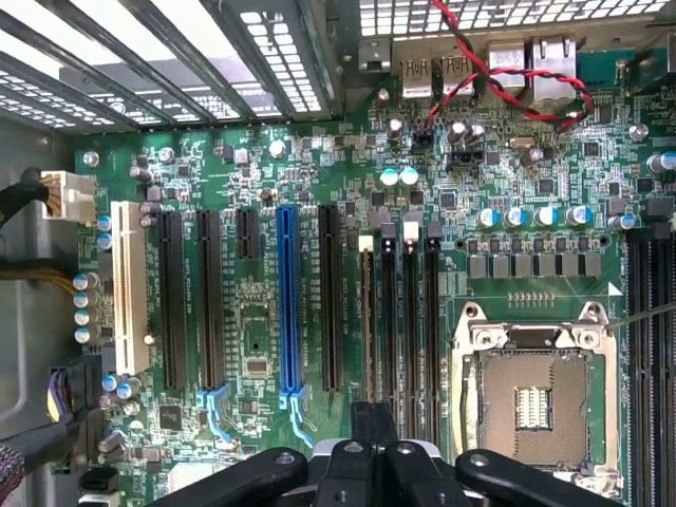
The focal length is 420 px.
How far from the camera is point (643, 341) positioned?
19.1 cm

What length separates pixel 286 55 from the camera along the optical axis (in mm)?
138

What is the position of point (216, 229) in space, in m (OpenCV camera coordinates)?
(-0.061, -0.014, 0.208)

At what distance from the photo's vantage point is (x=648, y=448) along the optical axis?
19.3cm

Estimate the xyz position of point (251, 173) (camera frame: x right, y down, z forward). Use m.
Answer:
(-0.043, -0.043, 0.211)

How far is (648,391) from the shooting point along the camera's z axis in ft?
0.624

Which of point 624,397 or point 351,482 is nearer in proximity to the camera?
point 351,482

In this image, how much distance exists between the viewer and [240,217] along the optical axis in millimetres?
201

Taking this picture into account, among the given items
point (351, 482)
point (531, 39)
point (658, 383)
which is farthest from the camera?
point (658, 383)

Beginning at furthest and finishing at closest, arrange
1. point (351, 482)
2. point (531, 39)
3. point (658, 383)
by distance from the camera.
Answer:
point (658, 383), point (531, 39), point (351, 482)

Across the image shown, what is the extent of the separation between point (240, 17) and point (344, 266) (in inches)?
4.75

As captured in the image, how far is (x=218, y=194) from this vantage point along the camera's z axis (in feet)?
0.700

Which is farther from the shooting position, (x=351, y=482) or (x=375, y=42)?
(x=375, y=42)

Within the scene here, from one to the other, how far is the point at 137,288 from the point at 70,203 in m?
0.052

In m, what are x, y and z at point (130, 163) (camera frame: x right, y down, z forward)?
(-0.109, -0.050, 0.217)

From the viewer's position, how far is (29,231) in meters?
0.202

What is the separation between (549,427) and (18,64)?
0.263 metres

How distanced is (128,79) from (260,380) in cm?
14.8

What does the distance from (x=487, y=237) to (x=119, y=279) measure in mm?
180

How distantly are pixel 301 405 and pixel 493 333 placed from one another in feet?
0.327

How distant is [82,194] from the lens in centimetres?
20.5

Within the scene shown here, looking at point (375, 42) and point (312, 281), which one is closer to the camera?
point (375, 42)

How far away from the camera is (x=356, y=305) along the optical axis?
0.678 feet
